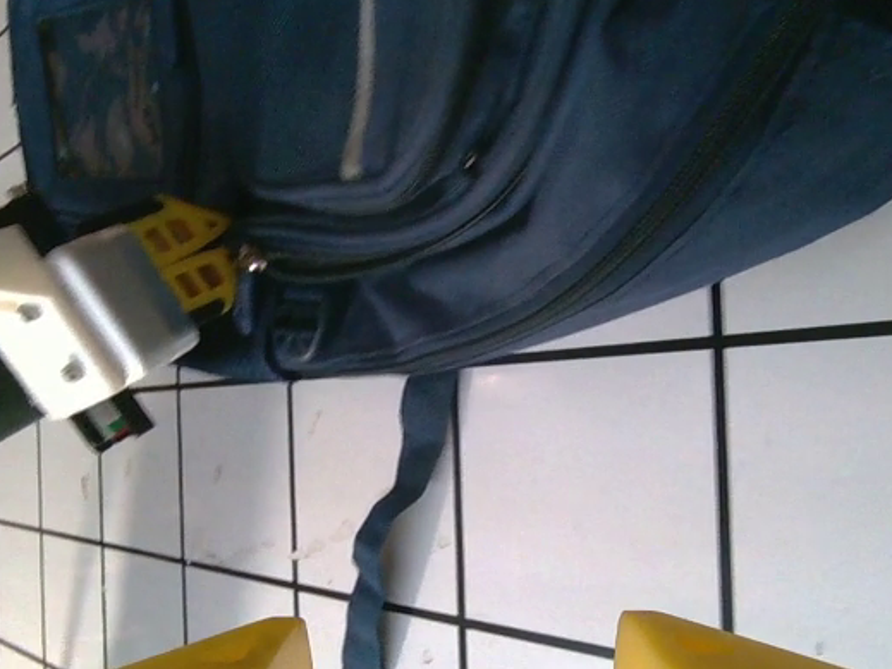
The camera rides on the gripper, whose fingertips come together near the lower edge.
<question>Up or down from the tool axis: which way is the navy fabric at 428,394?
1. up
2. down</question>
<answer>2. down</answer>
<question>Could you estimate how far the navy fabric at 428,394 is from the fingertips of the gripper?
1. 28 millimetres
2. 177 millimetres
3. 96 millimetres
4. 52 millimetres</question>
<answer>2. 177 millimetres</answer>
